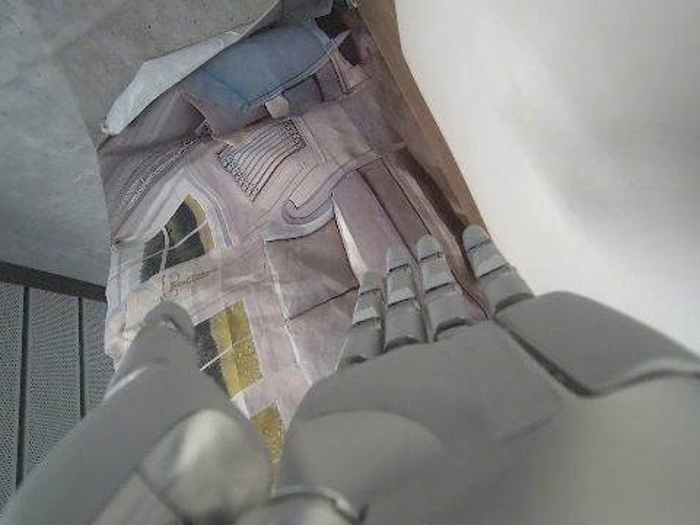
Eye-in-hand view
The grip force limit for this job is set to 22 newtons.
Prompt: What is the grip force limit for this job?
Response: 22 newtons

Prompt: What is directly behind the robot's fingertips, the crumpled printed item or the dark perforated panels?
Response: The crumpled printed item

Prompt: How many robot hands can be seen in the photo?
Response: One

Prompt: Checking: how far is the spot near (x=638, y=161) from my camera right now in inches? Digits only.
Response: 6.1

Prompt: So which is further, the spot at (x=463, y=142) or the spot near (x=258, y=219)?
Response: spot near (x=258, y=219)

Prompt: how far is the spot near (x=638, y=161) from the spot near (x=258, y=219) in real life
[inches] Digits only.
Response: 27.1

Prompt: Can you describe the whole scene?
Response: A grey robotic hand reaches up towards a crumpled printed sheet or bag showing a building with windows. A smooth white surface is on the right, and a plain grey surface and dark perforated panels are on the left.

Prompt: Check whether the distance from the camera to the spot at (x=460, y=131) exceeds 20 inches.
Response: No

